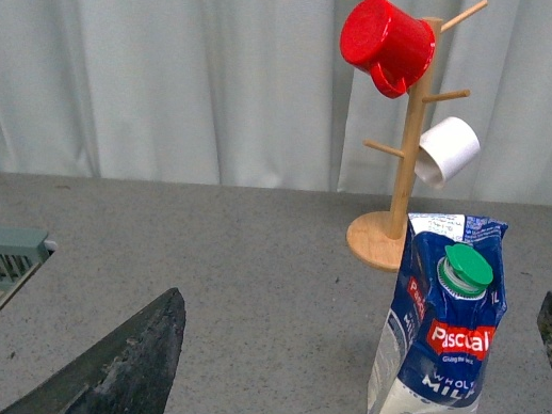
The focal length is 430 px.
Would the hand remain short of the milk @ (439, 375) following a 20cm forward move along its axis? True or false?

false

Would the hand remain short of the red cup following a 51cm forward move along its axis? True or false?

false

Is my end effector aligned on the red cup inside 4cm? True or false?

false

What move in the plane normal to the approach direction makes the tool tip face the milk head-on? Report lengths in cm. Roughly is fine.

right: 6cm / down: 14cm

